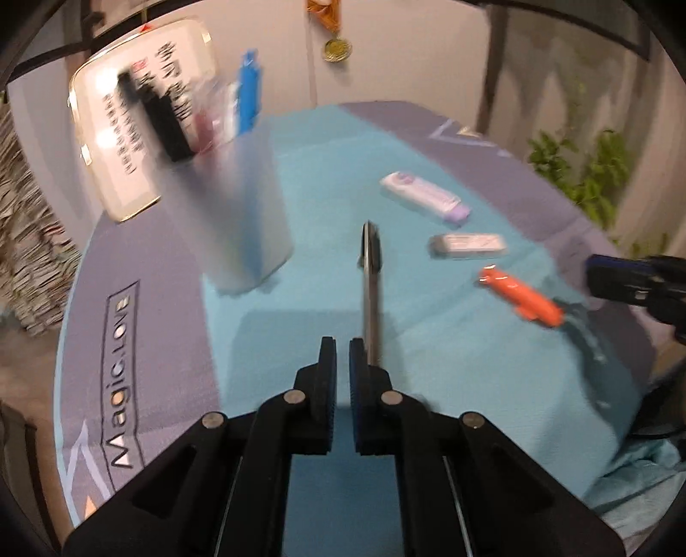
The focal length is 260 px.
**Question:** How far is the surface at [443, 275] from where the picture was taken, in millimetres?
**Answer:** 166 millimetres

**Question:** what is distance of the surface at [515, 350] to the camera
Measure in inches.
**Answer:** 5.0 inches

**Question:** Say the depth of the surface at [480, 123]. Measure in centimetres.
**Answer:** 69.7 centimetres

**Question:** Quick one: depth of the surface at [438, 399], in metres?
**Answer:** 0.117 metres

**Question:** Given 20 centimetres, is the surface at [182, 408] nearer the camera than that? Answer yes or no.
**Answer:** yes

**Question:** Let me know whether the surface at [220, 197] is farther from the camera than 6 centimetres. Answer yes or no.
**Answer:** yes

